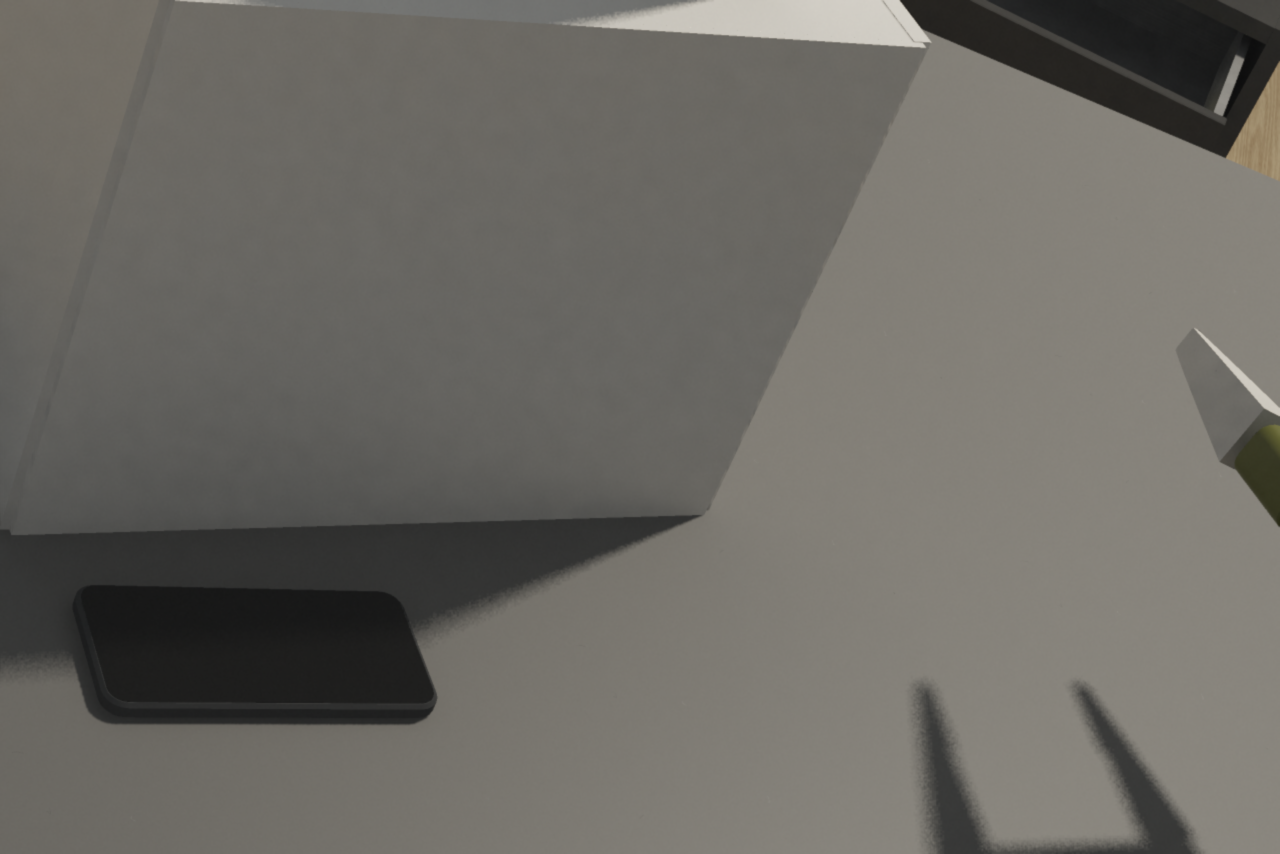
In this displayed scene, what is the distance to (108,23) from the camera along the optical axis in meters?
1.209

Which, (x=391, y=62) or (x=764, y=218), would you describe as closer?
(x=391, y=62)

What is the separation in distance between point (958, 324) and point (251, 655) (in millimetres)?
539

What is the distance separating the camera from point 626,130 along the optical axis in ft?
4.271

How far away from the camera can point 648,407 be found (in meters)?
1.425

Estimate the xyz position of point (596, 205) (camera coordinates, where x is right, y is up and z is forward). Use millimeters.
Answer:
(-18, 92, 1324)

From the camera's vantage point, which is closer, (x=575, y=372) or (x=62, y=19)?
(x=62, y=19)

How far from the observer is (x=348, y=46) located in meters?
1.212

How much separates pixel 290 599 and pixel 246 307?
0.131 m

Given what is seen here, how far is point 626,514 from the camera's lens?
57.88 inches

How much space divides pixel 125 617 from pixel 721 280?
0.977 feet

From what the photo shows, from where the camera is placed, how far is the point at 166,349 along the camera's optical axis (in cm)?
128.2

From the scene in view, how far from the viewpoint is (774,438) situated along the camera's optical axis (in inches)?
61.45

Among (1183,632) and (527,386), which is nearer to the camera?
(527,386)

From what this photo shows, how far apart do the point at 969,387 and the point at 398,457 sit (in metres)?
0.392

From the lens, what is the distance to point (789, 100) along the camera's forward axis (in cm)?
132.8

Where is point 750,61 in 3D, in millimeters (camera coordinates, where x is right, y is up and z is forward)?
(45, 150, 1303)

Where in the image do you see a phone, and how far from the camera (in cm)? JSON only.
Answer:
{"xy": [251, 653], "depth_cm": 130.1}
